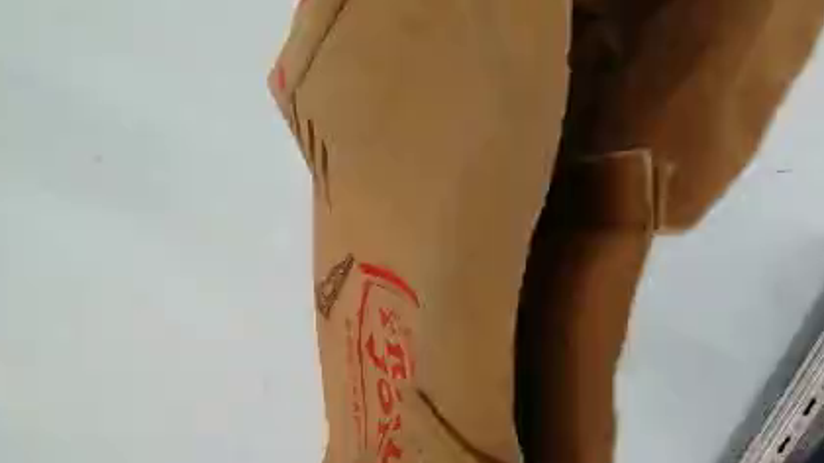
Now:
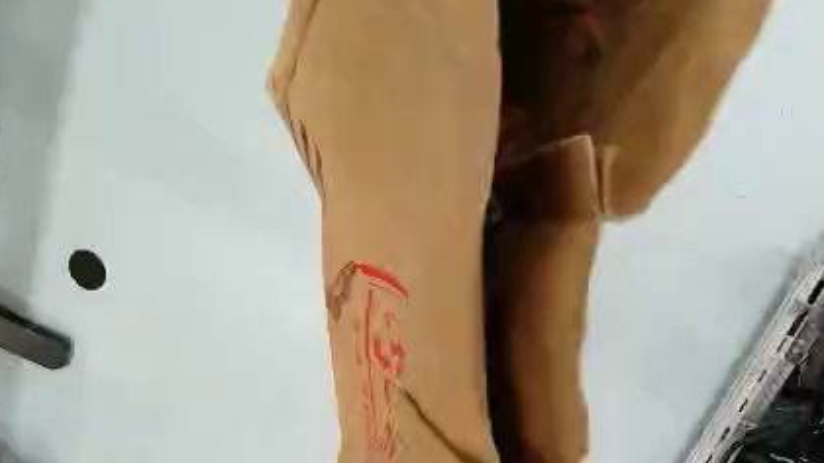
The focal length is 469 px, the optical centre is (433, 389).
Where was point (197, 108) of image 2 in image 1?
[44, 56]
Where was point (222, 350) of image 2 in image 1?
[108, 381]
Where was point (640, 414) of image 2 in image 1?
[648, 450]
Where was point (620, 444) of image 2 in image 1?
out of view
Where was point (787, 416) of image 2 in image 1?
out of view
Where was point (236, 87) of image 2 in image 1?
[95, 24]
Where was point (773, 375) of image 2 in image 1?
out of view
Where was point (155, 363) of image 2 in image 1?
[24, 400]
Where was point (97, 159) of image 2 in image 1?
out of view
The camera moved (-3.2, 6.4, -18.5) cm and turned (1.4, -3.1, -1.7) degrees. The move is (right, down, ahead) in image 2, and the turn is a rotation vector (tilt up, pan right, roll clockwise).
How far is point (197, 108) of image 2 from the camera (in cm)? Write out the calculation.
In image 1: (44, 56)
Lens distortion: too large to triangulate
Depth by eye ≈ 74.6 cm
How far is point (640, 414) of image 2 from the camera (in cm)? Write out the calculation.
In image 1: (648, 450)
Lens distortion: small
Without the rotation = (648, 450) rotated by (-1.4, 3.1, 1.7) degrees = (678, 470)
Disparity in y = 470 − 414 = 56 px
Pixels from centre = 470 − 389 = 81 px
Depth = (focal length × move down − pixels from centre × move ahead) ÷ disparity = (469 × 6.4 − 81 × (-18.5)) ÷ 56 = (3001.6 − (-1498.5)) ÷ 56 = 4500.1 ÷ 56 = 80.4 cm
